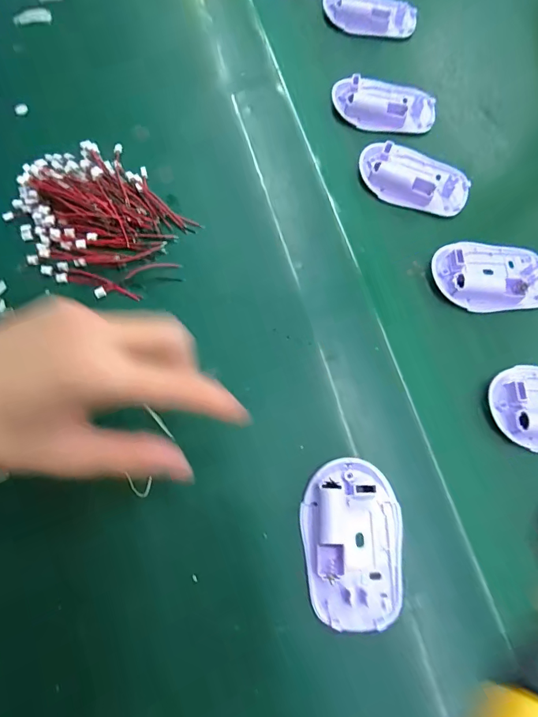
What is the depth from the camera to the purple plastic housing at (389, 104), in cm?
39.9
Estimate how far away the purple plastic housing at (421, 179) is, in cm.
37.4
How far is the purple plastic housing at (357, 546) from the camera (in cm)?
26.9
